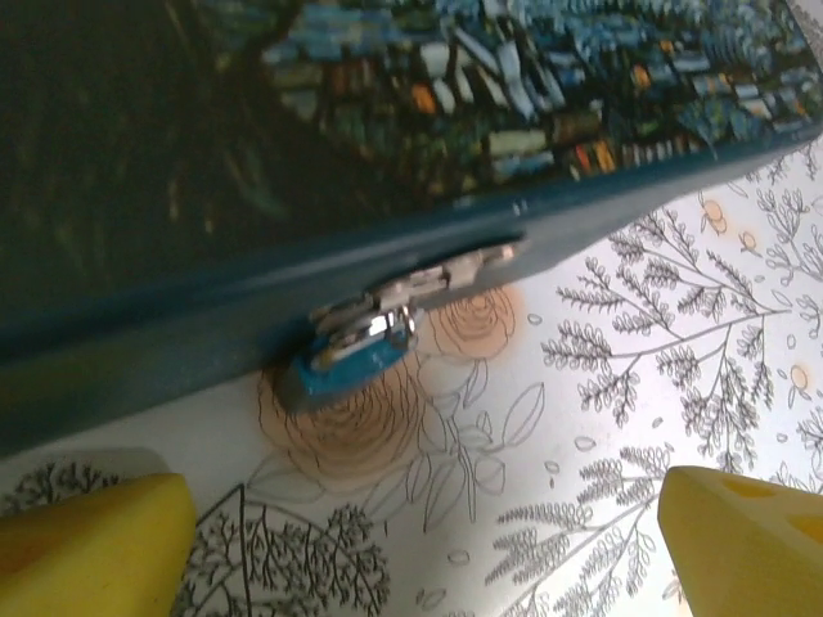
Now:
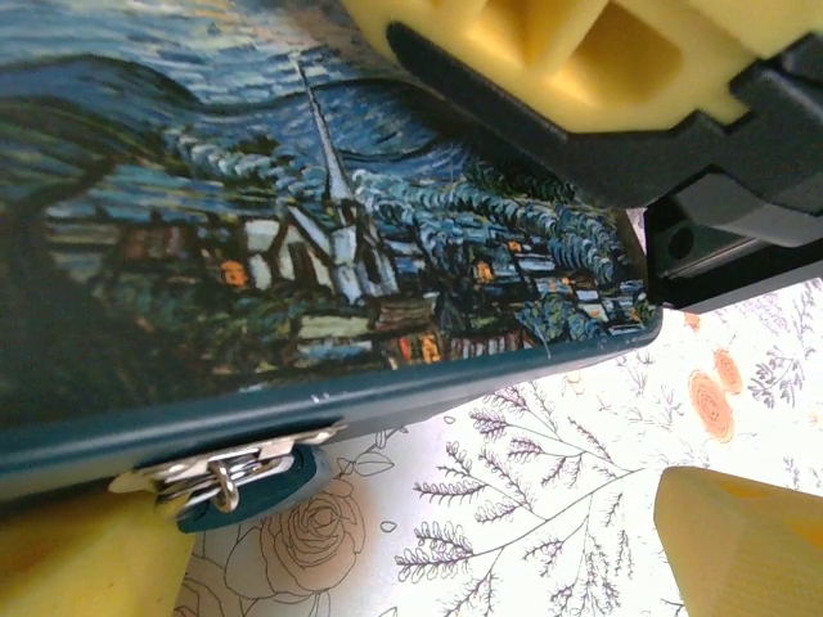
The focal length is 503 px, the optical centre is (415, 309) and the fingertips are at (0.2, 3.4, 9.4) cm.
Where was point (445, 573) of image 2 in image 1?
[586, 366]
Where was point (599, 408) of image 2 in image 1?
[742, 248]
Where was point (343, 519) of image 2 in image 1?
[496, 307]
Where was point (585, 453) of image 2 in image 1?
[724, 287]
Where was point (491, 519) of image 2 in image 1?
[628, 329]
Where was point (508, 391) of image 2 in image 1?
[645, 220]
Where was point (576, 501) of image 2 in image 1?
[714, 328]
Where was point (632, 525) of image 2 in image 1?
[772, 358]
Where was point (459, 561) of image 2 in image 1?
[598, 358]
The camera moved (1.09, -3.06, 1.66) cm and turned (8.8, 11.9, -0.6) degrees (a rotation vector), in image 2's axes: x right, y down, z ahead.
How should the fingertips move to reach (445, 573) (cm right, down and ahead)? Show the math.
In image 1: (586, 366)
Lens distortion: small
Without the rotation = (586, 366) rotated by (-8.8, -11.9, 0.6) degrees = (478, 443)
Shift in y = 443 - 573 = -130 px
Pixels from centre = 443 - 309 = 134 px
Depth = (focal length * move down - pixels from centre * move ahead) / shift = (503 * (-3.06) - 134 * 1.66) / (-130) = (-1539.18 - 222.44) / (-130) = -1761.62 / (-130) = 13.6 cm
Right of the camera = (x - centre x) * depth / focal length = (445 - 415) * 13.6 / 503 = 0.8 cm
Down from the camera = (y - centre y) * depth / focal length = (573 - 309) * 13.6 / 503 = 7.1 cm
From the fingertips = (right, down, depth) - fingertips = (0.8, 7.1, 13.6) - (0.2, 3.4, 9.4) = (0.6, 3.7, 4.2) cm
If I closed now, would that point be between the fingertips? no
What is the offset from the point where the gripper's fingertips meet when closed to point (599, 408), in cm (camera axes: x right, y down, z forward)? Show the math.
In image 1: (742, 248)
Lens distortion: small
Without the rotation = (742, 248) rotated by (-8.8, -11.9, 0.6) degrees = (608, 331)
Shift in y = 331 - 408 = -77 px
Pixels from centre = 331 - 309 = 22 px
Depth = (focal length * move down - pixels from centre * move ahead) / shift = (503 * (-3.06) - 22 * 1.66) / (-77) = (-1539.18 - 36.52) / (-77) = -1575.7 / (-77) = 20.5 cm
Right of the camera = (x - centre x) * depth / focal length = (599 - 415) * 20.5 / 503 = 7.5 cm
Down from the camera = (y - centre y) * depth / focal length = (408 - 309) * 20.5 / 503 = 4.0 cm
From the fingertips = (right, down, depth) - fingertips = (7.5, 4.0, 20.5) - (0.2, 3.4, 9.4) = (7.3, 0.6, 11.1) cm
If I closed now, would that point be between the fingertips? no
